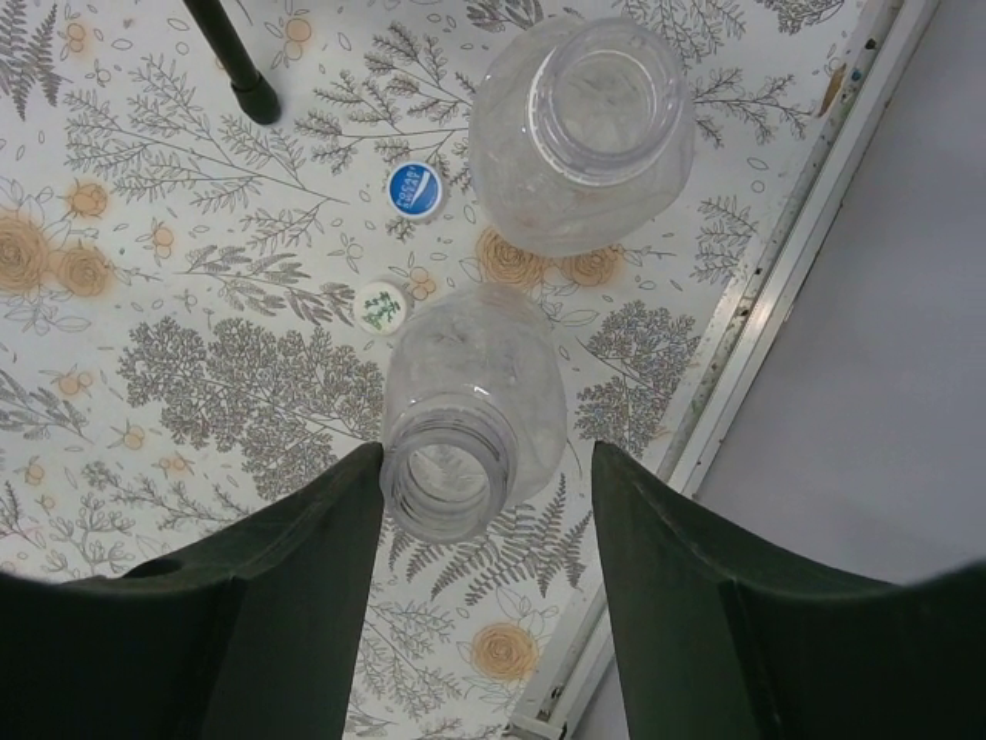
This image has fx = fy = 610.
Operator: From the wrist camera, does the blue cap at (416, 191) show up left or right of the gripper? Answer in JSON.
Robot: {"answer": "left"}
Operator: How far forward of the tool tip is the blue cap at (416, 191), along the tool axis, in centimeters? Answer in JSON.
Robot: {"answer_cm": 18.5}
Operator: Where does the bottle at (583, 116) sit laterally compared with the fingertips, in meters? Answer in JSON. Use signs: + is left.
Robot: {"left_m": -0.019}
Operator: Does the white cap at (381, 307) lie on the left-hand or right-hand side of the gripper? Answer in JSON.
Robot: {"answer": "left"}
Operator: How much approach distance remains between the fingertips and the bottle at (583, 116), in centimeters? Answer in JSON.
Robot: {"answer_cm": 3.6}
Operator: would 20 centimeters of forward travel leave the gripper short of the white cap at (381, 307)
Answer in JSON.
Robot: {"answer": false}
